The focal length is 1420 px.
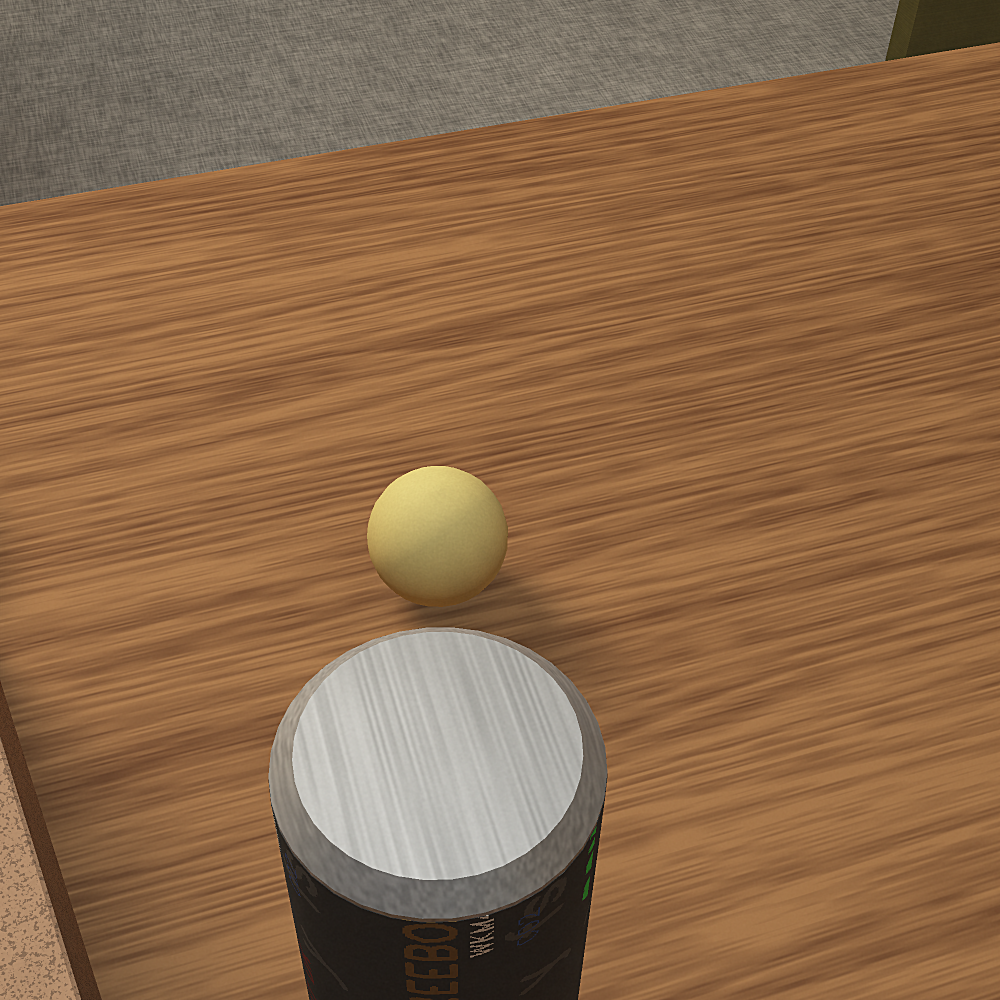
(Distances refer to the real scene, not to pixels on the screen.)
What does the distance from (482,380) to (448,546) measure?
0.353 ft

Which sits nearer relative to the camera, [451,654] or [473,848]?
[473,848]

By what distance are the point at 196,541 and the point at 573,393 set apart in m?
0.133

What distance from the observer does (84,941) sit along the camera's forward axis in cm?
33.8

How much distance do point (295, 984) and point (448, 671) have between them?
0.139 meters

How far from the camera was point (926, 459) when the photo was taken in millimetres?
453

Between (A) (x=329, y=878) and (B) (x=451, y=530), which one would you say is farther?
(B) (x=451, y=530)

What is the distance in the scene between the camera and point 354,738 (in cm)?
22.0

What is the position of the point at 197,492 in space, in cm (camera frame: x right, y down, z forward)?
(-9.3, -0.2, 43.8)

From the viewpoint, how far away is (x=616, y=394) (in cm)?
47.1

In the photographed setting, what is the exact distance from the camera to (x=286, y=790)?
21.5 cm

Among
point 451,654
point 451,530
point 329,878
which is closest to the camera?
point 329,878

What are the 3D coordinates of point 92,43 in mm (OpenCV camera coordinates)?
(-629, -705, 2188)

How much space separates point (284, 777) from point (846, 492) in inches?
10.61

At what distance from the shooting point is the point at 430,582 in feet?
1.263

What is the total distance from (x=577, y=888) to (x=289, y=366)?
0.949ft

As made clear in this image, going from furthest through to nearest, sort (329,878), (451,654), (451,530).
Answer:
(451,530) > (451,654) > (329,878)

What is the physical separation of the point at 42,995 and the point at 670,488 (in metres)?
0.247

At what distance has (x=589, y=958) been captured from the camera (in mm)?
337

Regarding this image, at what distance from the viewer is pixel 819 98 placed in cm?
59.7

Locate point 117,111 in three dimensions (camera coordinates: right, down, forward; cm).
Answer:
(-55.6, -56.5, 206.0)

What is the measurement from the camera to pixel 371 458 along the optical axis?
0.449 metres
